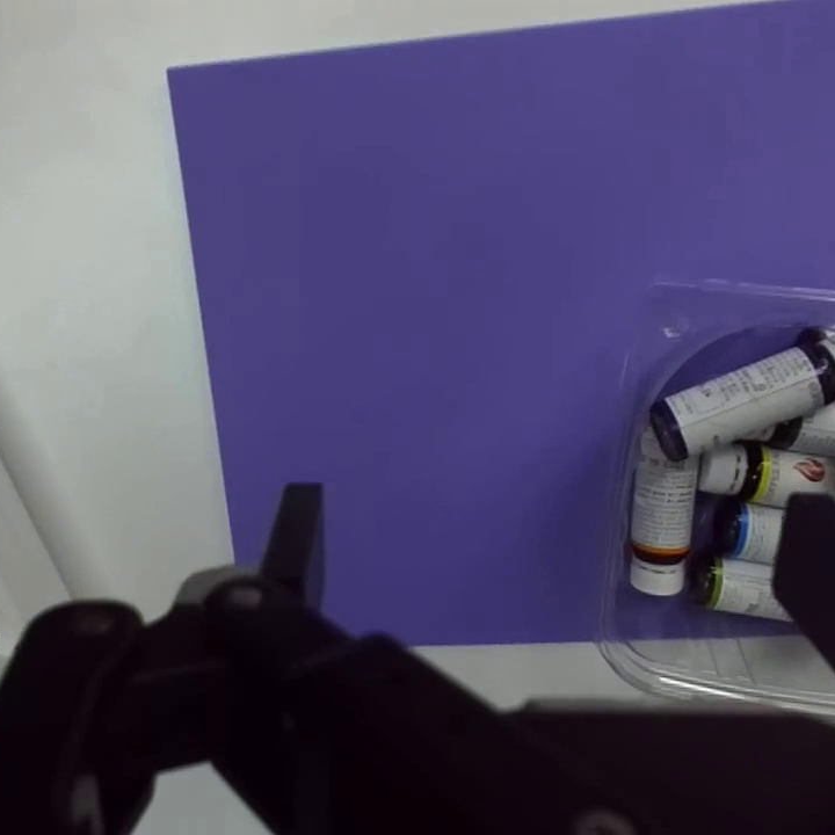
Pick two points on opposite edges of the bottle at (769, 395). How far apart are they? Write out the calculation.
Actual size ≈ 2.2 cm
Edges: (755, 363), (781, 420)
Size in pixels = √((781 − 755)² + (420 − 363)²) = 63 px
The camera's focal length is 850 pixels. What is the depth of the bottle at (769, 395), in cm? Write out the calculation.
Distance = focal length × actual size / size in pixels = 850 × 2.2 / 63 = 29.7 cm
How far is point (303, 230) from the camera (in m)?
0.347
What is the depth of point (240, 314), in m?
0.359
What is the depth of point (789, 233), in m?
0.331
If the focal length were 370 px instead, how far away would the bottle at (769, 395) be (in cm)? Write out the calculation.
Distance = focal length × actual size / size in pixels = 370 × 2.2 / 63 = 12.9 cm
